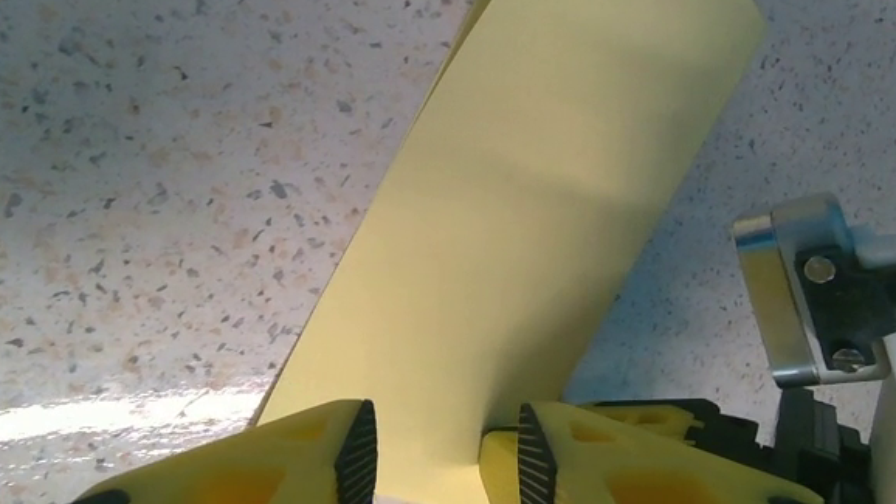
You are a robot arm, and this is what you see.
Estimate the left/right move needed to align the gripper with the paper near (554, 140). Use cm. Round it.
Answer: Right by 3 cm
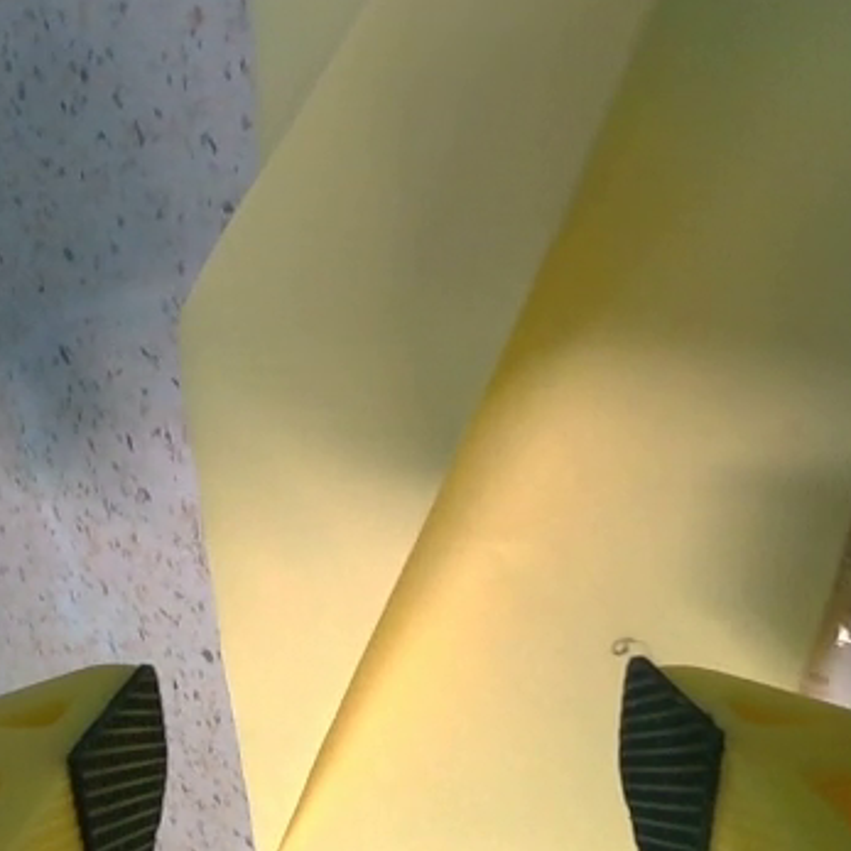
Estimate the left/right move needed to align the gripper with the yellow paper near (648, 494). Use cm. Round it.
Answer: Right by 3 cm
